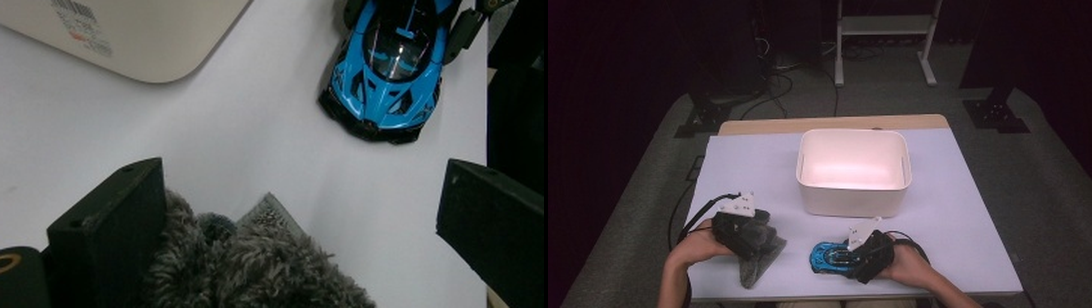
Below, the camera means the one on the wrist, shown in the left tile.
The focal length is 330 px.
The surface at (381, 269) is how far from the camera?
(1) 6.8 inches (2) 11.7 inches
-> (1) 6.8 inches
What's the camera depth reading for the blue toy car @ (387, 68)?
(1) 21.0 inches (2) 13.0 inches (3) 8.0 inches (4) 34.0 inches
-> (3) 8.0 inches
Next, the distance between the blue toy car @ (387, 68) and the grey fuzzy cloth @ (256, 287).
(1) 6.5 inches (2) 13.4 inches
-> (1) 6.5 inches
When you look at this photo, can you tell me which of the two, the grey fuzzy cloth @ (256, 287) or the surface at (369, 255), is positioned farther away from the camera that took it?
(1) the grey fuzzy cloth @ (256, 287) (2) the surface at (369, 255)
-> (2) the surface at (369, 255)
